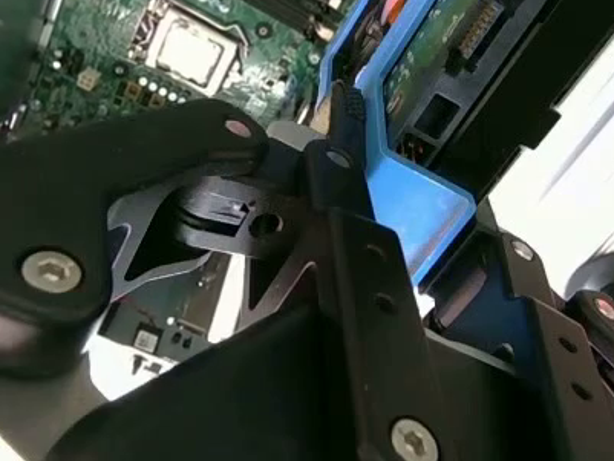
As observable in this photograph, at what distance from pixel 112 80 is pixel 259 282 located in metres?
0.361

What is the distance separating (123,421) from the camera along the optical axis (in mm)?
64

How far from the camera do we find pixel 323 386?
7.6 cm

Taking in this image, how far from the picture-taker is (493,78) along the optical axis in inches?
4.98

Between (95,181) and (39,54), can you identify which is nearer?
(95,181)

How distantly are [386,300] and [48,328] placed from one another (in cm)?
4.3

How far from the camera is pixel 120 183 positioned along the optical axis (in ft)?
0.291

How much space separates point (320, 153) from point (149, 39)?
0.326 meters

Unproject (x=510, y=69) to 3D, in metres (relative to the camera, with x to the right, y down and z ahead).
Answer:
(0.043, -0.034, 0.124)

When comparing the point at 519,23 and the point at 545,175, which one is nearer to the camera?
the point at 519,23

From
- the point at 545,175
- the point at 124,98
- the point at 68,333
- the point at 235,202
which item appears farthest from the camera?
the point at 545,175

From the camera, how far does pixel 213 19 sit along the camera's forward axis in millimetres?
400

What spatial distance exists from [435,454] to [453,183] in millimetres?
82

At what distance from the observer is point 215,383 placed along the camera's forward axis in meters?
0.072

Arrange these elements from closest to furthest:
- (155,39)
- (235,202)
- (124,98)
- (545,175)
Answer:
(235,202) → (155,39) → (124,98) → (545,175)

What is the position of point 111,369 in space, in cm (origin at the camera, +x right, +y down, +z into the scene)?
(-11.1, 7.9, 36.2)

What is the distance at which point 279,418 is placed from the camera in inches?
2.80

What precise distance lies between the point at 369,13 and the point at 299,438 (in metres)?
0.182

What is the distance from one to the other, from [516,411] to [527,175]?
413 millimetres

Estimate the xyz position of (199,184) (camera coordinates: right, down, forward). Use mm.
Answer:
(-18, -8, 105)

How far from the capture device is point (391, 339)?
0.079 metres

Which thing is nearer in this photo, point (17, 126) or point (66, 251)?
point (66, 251)

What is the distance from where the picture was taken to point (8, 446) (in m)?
0.066
